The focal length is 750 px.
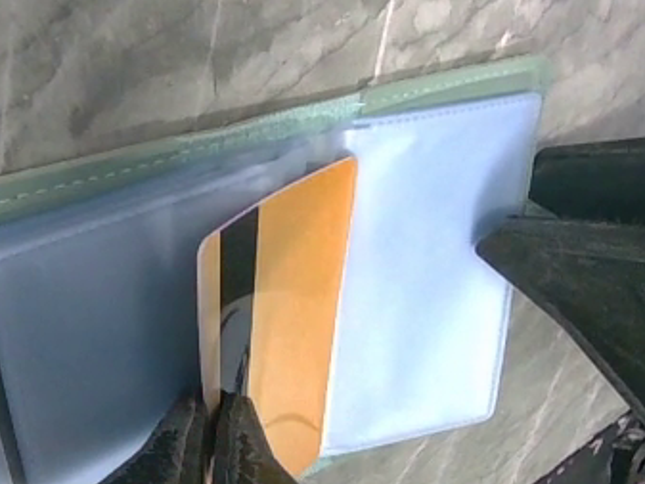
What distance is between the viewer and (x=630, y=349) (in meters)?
0.181

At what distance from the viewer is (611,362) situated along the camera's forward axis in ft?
0.597

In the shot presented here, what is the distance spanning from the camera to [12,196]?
11.9 centimetres

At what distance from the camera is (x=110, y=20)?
119 mm

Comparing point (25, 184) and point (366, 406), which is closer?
point (25, 184)

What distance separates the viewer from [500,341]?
0.727 ft

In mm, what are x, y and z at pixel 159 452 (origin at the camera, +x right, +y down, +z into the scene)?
(-23, 30, 103)

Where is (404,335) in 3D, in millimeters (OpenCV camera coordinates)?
(21, 25, 198)

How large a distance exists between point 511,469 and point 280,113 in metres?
0.196

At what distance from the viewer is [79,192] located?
12.6 centimetres

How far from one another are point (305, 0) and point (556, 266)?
0.083m

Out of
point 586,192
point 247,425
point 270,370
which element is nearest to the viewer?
point 247,425

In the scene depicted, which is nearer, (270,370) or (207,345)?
(207,345)

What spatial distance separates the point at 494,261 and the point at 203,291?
3.22 inches

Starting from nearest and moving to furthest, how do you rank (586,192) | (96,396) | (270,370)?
(96,396) → (270,370) → (586,192)

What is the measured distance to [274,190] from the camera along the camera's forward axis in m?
0.149

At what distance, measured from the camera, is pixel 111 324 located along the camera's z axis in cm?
13.7

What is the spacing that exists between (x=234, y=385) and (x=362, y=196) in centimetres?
5.0

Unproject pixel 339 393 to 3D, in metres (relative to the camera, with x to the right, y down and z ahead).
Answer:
(0.004, 0.039, 0.193)

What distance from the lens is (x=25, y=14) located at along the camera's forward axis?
110mm

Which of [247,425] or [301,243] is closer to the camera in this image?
[247,425]

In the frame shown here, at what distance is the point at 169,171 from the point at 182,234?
0.040ft
